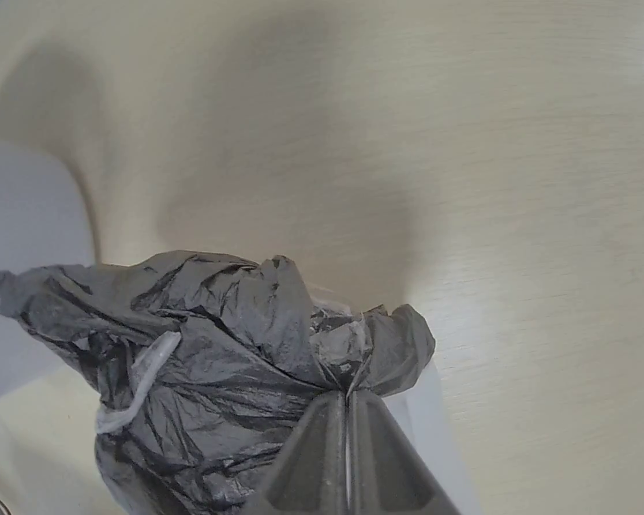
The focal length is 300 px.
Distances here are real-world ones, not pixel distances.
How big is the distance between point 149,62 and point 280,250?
16.5 cm

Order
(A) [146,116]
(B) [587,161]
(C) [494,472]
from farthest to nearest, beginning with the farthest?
(A) [146,116] > (C) [494,472] > (B) [587,161]

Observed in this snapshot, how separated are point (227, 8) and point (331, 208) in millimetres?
152

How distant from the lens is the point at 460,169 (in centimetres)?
13.7

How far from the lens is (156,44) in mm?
167

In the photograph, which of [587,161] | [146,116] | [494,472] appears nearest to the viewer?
[587,161]

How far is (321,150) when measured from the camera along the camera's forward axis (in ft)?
0.49

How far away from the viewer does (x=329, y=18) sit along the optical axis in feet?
0.47

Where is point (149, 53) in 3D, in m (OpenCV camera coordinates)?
(-0.125, -0.142, 0.169)

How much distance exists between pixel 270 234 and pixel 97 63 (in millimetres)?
213

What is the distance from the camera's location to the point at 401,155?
0.467 ft

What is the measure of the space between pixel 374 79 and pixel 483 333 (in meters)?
0.14

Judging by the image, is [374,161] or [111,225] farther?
[111,225]

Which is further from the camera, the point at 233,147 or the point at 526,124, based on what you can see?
the point at 233,147

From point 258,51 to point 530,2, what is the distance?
16.7 cm

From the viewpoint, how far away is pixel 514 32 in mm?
121

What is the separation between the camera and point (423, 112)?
13.8cm

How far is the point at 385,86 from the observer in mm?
140

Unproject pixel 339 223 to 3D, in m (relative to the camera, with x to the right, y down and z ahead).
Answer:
(0.009, -0.017, 0.152)

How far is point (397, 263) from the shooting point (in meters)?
0.15

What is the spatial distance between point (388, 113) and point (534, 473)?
239mm

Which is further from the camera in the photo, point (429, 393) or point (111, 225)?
point (111, 225)

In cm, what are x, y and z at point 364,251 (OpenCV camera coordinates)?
(2.2, -0.3, 15.1)
